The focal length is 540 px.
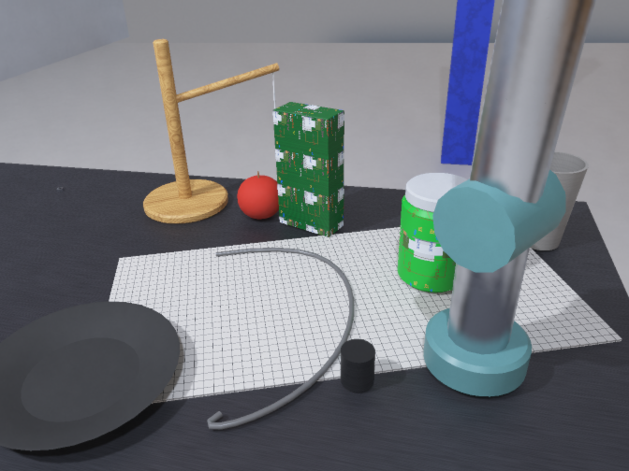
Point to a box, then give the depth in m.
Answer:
(310,166), 0.687 m

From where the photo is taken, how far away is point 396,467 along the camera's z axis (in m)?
0.43

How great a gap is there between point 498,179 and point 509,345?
17.1cm

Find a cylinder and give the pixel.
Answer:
(358, 364)

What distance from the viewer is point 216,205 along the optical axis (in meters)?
0.79

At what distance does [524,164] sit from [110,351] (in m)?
0.42

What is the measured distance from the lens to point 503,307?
1.495 feet

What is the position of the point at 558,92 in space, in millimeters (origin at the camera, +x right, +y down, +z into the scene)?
(158, -94, 362)

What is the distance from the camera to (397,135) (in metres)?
2.84

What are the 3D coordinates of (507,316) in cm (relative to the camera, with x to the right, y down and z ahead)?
(16.2, 6.8, 46.4)

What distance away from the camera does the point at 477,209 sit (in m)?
0.41

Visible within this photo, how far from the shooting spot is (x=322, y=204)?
2.308 ft

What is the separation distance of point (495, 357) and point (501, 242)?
127mm

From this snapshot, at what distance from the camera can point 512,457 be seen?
0.43 m

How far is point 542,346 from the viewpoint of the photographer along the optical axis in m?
0.54

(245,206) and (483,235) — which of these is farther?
(245,206)

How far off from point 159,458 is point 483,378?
279mm
